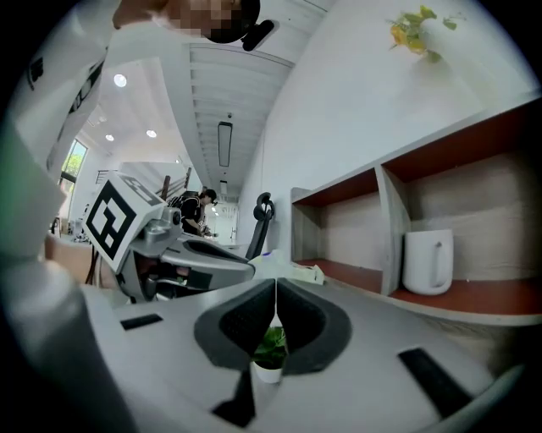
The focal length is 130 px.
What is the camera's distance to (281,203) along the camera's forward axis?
2.908 ft

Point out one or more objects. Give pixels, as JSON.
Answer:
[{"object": "shelf", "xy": [383, 222]}, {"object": "pack", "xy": [294, 273]}]

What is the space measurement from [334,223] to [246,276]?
0.38 m

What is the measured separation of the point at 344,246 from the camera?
1.203 feet

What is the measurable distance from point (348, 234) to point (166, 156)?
18.829ft

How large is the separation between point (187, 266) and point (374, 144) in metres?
0.47

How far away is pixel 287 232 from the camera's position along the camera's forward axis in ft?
2.48

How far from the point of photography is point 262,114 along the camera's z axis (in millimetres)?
1657

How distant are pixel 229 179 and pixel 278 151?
3242 mm

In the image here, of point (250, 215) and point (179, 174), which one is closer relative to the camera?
point (250, 215)

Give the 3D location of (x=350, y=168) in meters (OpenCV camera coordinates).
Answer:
(0.246, -0.150, 0.368)

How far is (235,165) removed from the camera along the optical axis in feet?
10.16

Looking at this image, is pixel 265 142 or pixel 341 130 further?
pixel 265 142

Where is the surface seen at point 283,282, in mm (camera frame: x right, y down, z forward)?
(7, 53, 92)

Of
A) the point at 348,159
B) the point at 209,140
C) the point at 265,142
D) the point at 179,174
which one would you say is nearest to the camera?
the point at 348,159

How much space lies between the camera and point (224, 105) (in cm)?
145.8

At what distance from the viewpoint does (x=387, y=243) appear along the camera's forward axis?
0.493 ft

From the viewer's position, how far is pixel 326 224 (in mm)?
455
